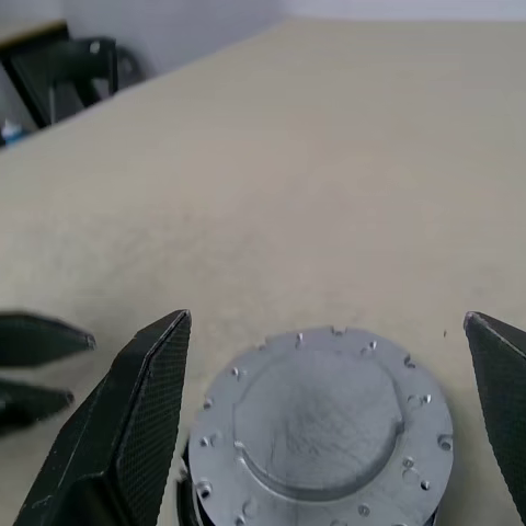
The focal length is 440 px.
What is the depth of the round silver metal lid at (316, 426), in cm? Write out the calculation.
Physical size ≈ 7.5 cm
Endpoints: (192, 426), (453, 426)
Apparent size = 453 - 192 = 261 px
Depth = focal length × physical size / apparent size = 440 × 7.5 / 261 = 12.6 cm
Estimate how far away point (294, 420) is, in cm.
12.3
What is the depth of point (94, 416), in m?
0.067
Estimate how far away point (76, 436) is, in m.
0.064
